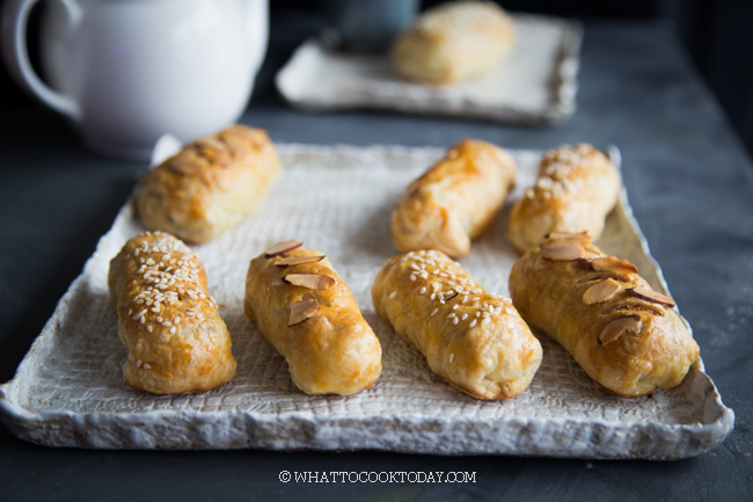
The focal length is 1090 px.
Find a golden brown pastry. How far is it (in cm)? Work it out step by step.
Location: (602, 314)
Edges: (524, 256), (684, 377)
Apparent size = √((684 - 524)² + (377 - 256)²) = 201 px
Real size ≈ 7.8 cm
Distance = focal length · real size / apparent size = 1090 · 7.8 / 201 = 42.3 cm
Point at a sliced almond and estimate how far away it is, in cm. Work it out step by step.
Location: (309, 281)
Edges: (283, 278), (336, 282)
Apparent size = √((336 - 283)² + (282 - 278)²) = 53 px
Real size ≈ 2.1 cm
Distance = focal length · real size / apparent size = 1090 · 2.1 / 53 = 43.2 cm
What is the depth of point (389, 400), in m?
0.409
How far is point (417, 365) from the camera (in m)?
0.429
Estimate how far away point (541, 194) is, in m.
0.508
